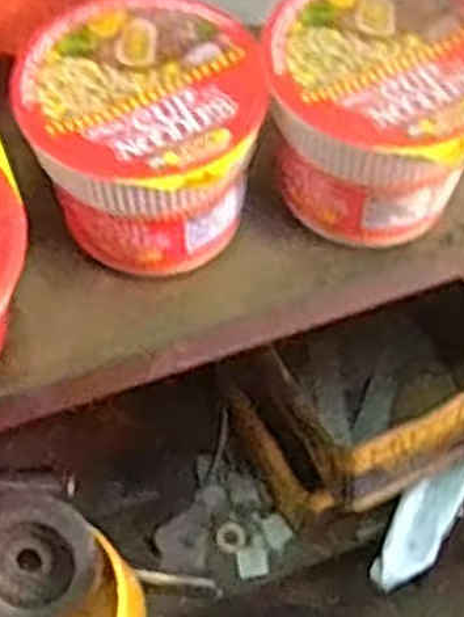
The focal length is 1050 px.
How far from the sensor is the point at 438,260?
1.490 ft

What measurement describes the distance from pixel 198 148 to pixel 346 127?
55 millimetres

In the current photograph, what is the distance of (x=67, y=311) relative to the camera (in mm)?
442

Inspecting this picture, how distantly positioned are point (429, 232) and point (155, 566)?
1.129ft

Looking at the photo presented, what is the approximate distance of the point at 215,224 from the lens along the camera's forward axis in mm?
427

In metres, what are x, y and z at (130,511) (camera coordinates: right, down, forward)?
(-0.069, 0.138, 0.706)

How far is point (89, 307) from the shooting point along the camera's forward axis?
0.443 metres

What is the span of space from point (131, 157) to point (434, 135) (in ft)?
0.358

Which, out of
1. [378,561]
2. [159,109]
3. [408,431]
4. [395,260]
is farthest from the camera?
[378,561]

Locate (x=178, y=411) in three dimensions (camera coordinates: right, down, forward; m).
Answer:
(-0.036, 0.071, 0.718)

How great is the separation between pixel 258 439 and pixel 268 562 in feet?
0.291

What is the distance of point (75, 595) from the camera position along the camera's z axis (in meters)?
0.605

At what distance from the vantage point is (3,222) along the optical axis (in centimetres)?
37.3

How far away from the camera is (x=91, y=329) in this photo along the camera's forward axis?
43.7 cm

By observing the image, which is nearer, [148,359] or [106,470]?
[148,359]

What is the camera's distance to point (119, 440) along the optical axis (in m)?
0.716

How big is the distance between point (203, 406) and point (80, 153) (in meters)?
0.354

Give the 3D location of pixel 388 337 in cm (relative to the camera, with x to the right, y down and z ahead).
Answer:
(10.0, 1.9, 66.9)

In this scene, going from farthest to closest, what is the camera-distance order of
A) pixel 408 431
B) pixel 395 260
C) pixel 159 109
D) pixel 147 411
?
pixel 147 411, pixel 408 431, pixel 395 260, pixel 159 109

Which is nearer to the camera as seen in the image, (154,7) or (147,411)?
(154,7)

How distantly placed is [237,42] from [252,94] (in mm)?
27

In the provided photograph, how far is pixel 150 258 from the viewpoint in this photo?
1.404ft

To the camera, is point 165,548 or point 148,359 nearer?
point 148,359
